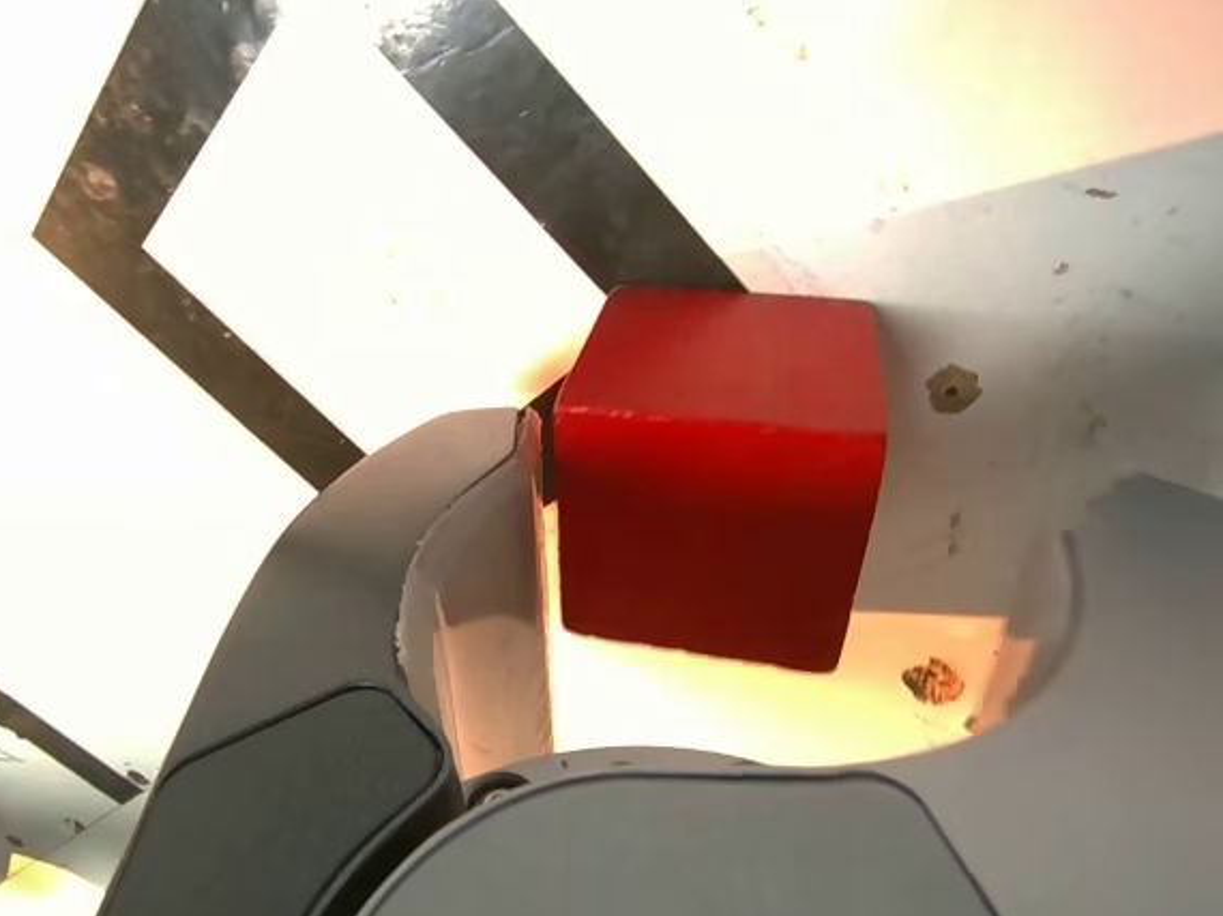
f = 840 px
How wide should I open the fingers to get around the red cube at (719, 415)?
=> approximately 4 cm
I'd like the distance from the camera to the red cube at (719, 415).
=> approximately 10 cm
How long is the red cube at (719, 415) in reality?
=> approximately 5 cm
